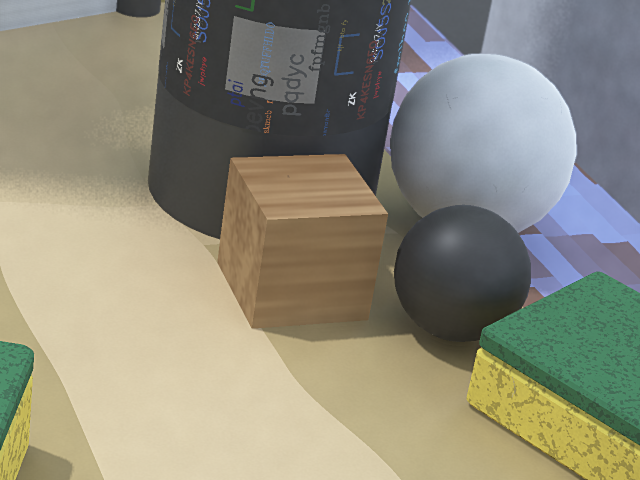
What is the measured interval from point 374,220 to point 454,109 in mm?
56

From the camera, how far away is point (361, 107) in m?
0.478

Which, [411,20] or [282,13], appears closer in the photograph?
[282,13]

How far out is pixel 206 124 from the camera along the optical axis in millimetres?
476

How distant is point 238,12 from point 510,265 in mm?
108

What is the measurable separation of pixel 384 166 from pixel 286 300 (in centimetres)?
11.6

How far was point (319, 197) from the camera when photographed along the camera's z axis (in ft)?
1.470

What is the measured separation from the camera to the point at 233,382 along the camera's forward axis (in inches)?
16.79

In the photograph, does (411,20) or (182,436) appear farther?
(411,20)

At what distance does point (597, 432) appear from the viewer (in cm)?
40.1

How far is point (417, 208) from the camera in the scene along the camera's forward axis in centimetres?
50.1

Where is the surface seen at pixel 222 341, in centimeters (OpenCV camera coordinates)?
(-2.8, 2.9, 44.3)

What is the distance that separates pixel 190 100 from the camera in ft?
1.564

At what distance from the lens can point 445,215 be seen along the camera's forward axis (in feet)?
1.463

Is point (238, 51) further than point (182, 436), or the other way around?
point (238, 51)

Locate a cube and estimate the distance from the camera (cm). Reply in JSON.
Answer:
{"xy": [300, 240], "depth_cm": 44.0}

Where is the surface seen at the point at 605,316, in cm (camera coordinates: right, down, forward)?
(7.9, 2.1, 43.5)

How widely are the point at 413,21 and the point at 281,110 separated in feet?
0.740
